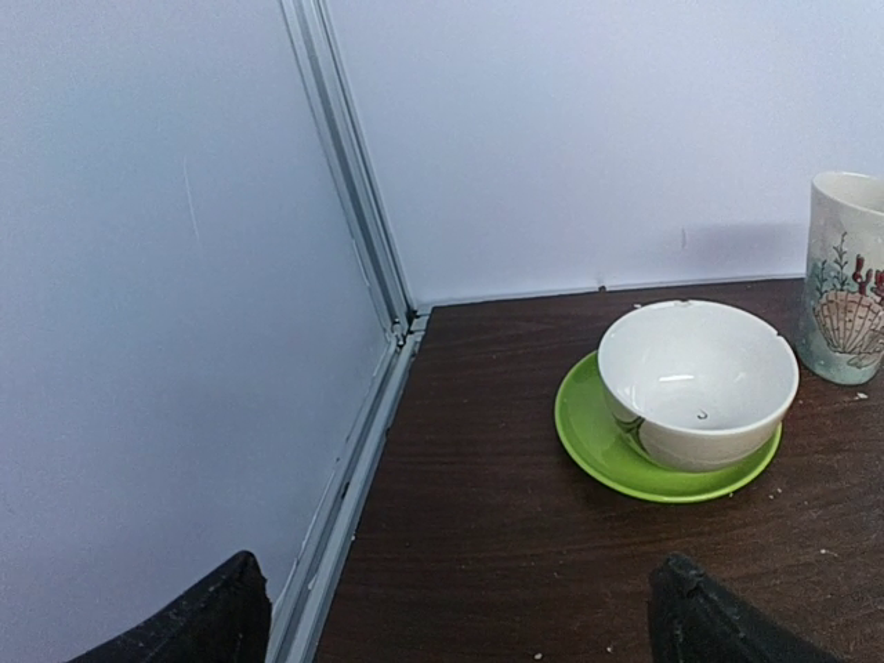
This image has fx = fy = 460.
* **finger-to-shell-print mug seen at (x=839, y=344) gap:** 31.7 cm
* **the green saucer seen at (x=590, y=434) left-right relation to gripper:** Right
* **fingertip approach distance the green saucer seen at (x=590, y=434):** 16.7 cm
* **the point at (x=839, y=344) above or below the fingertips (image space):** Above
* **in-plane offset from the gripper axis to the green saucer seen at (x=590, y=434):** Right: 8.2 cm; down: 7.8 cm
